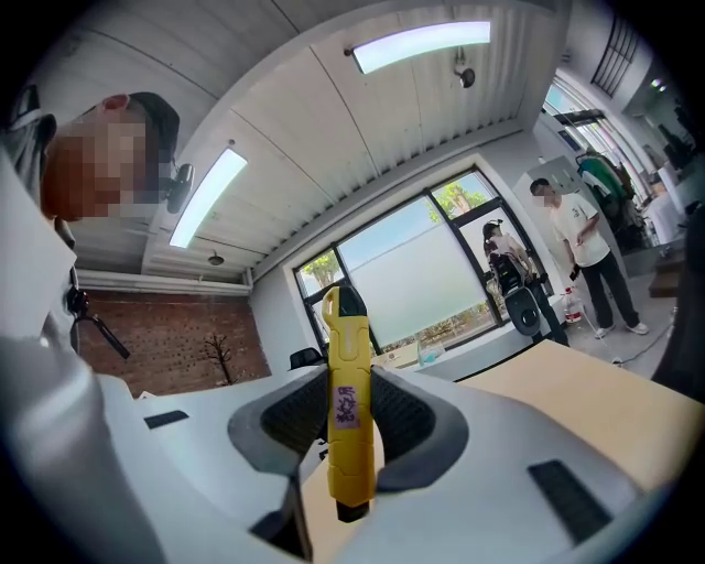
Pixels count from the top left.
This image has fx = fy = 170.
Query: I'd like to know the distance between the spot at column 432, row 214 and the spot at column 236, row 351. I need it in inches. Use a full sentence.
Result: The straight-line distance between the spot at column 432, row 214 and the spot at column 236, row 351 is 153in.
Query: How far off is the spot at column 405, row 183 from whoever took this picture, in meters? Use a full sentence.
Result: The camera sees the spot at column 405, row 183 at a depth of 2.06m.
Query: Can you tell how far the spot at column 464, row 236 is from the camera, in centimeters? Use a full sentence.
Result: The spot at column 464, row 236 has a depth from the camera of 202cm.
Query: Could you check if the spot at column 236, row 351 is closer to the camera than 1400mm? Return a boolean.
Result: false
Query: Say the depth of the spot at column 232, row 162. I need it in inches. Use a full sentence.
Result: In camera coordinates, the spot at column 232, row 162 has a depth of 36in.
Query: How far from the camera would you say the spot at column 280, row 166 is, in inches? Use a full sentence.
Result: In this image, the depth of the spot at column 280, row 166 is roughly 57in.
